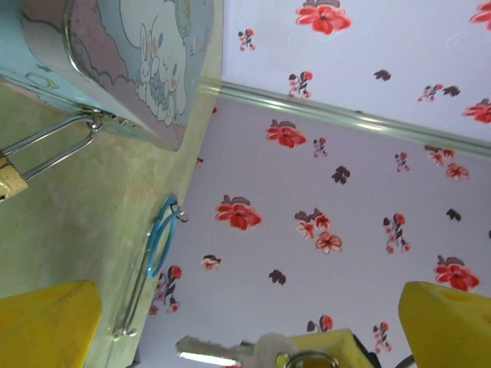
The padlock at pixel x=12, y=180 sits 13.6 centimetres from the gripper's fingertips.
